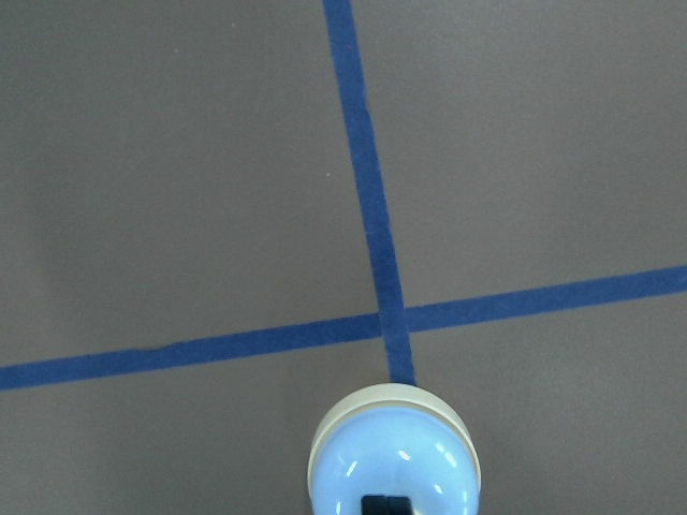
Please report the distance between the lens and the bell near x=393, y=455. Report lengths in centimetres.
16.5 centimetres
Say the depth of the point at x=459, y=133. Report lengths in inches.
7.2 inches
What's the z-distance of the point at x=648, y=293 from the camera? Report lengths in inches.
7.4 inches
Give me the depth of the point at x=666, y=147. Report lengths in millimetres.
181 millimetres
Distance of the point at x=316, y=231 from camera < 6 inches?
nope
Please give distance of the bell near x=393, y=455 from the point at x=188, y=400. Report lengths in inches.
3.4 inches
